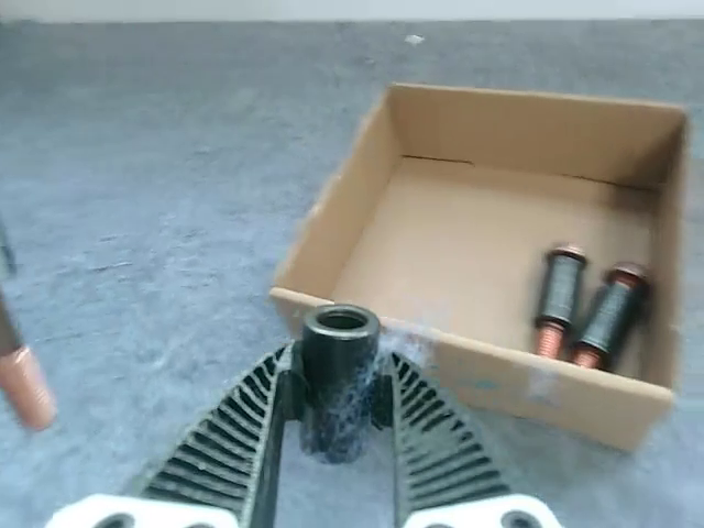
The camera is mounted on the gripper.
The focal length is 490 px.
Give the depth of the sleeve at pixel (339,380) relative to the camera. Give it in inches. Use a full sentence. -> From where the picture was taken, the sleeve at pixel (339,380) is about 4.3 in away.
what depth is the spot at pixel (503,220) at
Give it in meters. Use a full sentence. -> From the lens, the spot at pixel (503,220) is about 0.268 m away.
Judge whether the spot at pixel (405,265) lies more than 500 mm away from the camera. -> No.
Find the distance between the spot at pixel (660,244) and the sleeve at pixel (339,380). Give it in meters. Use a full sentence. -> A straight line from the spot at pixel (660,244) to the sleeve at pixel (339,380) would be 0.181 m long.
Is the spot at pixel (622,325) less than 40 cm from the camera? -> Yes.
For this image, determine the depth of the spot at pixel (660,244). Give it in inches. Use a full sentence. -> From the lens, the spot at pixel (660,244) is about 8.7 in away.
